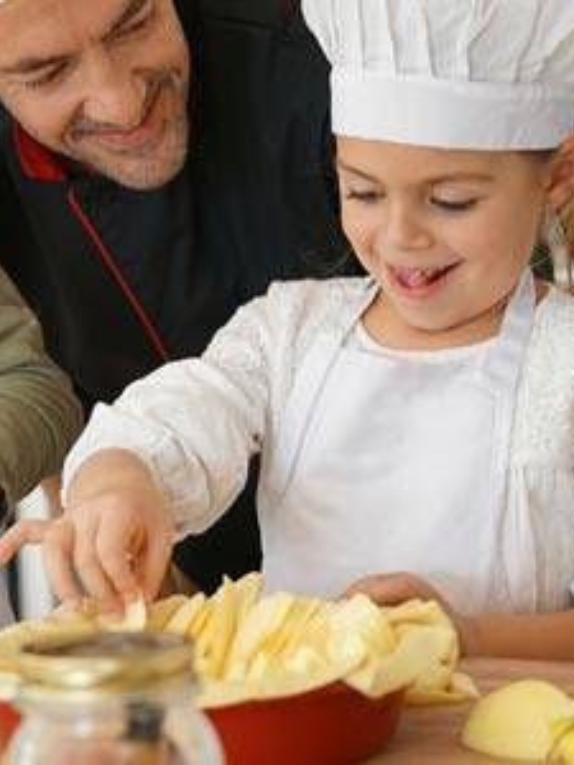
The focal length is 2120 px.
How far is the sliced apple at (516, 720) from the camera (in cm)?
97.3
